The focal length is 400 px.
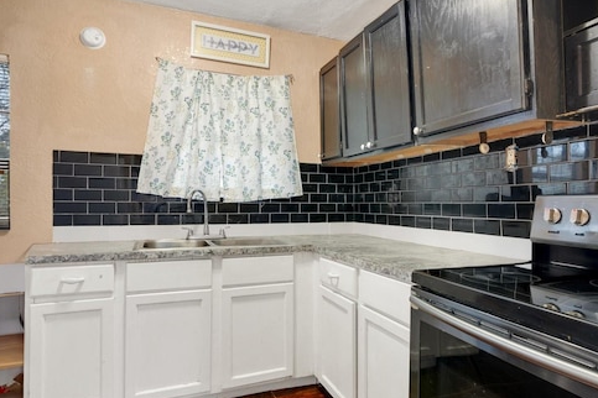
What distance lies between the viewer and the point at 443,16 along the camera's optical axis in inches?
62.0

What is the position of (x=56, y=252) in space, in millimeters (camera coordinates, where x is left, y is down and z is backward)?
(1107, 248, -1883)

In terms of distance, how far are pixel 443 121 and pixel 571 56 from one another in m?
0.49

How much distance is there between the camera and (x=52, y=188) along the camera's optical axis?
2.32 meters

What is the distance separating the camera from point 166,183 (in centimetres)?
247

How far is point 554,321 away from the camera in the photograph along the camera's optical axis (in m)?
0.82

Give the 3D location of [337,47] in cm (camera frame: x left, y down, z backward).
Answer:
(-29, -114, -297)

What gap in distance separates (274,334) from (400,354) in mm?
918

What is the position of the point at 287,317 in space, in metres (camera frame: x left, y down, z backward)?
(0.06, 0.65, -2.18)

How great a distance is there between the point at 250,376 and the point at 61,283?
1.02 m

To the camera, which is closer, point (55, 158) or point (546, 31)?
point (546, 31)

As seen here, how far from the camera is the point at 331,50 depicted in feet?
9.67

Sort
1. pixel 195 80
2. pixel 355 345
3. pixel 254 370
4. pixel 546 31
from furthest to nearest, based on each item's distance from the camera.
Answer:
pixel 195 80, pixel 254 370, pixel 355 345, pixel 546 31

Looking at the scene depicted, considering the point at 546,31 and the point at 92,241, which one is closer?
the point at 546,31

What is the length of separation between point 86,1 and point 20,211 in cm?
126

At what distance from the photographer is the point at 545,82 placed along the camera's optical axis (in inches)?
47.3

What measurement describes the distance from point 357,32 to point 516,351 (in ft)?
8.16

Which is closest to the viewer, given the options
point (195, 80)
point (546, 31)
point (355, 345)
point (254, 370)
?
point (546, 31)

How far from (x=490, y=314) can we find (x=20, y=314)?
7.81 feet

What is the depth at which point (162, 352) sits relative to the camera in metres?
1.98

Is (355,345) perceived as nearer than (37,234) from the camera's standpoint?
Yes

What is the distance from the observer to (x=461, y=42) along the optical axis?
1.48m

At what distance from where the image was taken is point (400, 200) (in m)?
2.45
